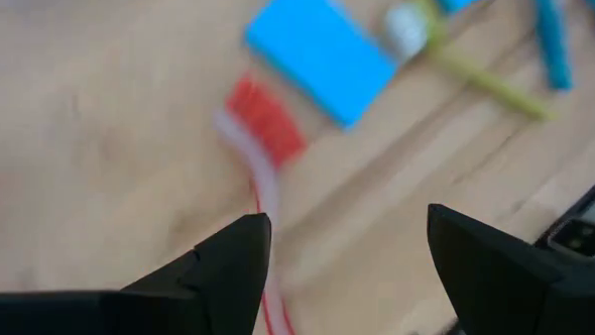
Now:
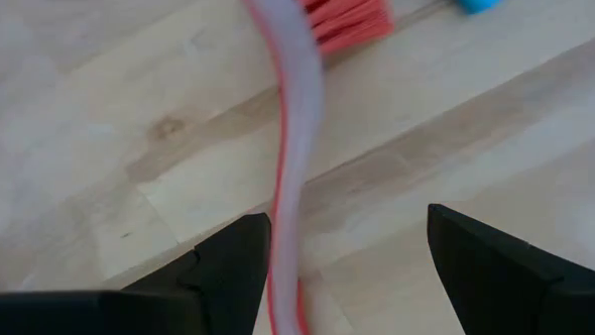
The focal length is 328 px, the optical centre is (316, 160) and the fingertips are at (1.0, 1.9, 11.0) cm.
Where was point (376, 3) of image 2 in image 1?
[291, 135]
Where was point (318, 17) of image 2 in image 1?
[263, 140]
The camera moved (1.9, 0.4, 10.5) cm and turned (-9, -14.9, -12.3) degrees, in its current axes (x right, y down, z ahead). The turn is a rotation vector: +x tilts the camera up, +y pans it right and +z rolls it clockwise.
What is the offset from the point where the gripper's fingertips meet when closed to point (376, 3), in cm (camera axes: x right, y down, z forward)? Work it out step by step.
Match in image 1: (291, 135)
Lens distortion: small
Corrected for the turn = (291, 135) rotated by (9, 14.9, 12.3) degrees = (389, 86)
Parallax in y = 86 - 3 = 83 px
Pixels from centre = 86 - 160 = -74 px
Depth = (focal length * move down - pixels from centre * move ahead) / parallax = (328 * 0.4 - (-74) * 10.5) / 83 = (131.2 - (-777)) / 83 = 908.2 / 83 = 10.9 cm
Right of the camera = (x - centre x) * depth / focal length = (376 - 316) * 10.9 / 328 = 2.0 cm
Down from the camera = (y - centre y) * depth / focal length = (3 - 160) * 10.9 / 328 = -5.2 cm
From the fingertips = (right, down, depth) - fingertips = (2.0, -5.2, 10.9) - (1.0, 1.9, 11.0) = (1.0, -7.1, -0.1) cm
Is that point where the fingertips would close? no
